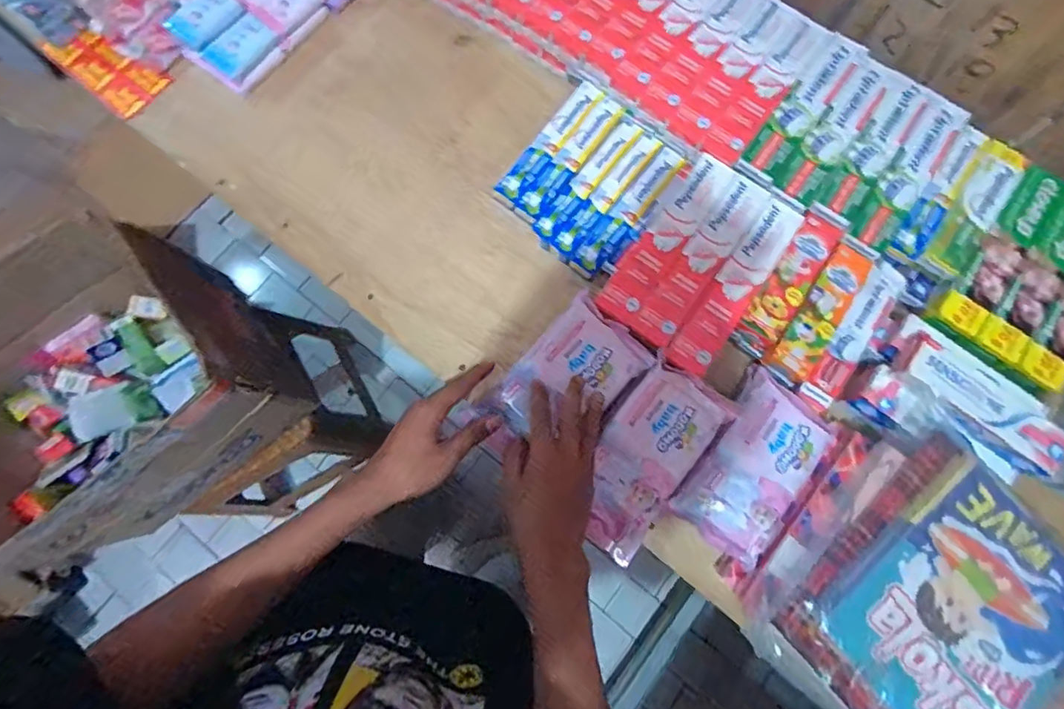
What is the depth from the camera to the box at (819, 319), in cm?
60.5
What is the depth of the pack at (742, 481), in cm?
56.5
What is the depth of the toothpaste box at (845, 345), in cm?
61.1
